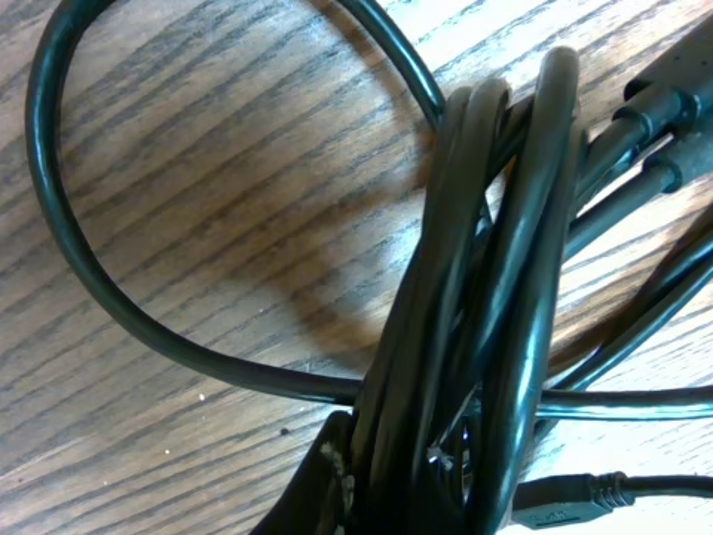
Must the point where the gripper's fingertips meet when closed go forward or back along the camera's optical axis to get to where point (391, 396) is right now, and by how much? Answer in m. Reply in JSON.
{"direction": "back", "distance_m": 0.028}

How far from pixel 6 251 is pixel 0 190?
14mm

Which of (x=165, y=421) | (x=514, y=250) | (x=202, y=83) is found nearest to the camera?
(x=514, y=250)

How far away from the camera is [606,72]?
4.34 inches

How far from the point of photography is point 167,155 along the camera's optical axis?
107mm

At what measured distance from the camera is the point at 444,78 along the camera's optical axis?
0.351 ft

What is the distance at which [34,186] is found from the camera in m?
0.104

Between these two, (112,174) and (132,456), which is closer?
(112,174)

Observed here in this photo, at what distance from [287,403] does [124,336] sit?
1.74 inches

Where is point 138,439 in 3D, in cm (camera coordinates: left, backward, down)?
(5.7, -12.9, 4.5)

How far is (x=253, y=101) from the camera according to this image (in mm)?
105

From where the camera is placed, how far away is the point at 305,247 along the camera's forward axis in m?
0.117

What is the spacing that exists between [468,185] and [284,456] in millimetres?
101

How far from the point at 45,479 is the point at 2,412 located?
0.022 metres

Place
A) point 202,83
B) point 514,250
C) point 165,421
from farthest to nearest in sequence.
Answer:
point 165,421 > point 202,83 > point 514,250

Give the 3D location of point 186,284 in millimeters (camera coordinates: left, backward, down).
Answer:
(40, -117, 4)

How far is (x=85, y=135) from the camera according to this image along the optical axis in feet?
0.340

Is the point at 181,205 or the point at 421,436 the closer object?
the point at 421,436

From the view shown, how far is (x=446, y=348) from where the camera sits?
66mm

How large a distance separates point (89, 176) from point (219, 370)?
5.2 centimetres

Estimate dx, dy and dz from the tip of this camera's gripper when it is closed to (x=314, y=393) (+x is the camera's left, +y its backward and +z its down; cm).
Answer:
(1.3, -2.2, -0.4)

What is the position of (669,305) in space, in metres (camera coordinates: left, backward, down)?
(-0.086, -0.128, 0.010)

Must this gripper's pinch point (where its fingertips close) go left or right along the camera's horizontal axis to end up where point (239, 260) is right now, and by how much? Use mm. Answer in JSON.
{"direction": "left", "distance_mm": 31}

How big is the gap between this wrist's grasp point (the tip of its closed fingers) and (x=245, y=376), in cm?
3.9

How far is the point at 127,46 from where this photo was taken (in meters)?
0.099

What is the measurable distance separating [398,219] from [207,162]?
0.150ft

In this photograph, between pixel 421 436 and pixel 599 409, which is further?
pixel 599 409
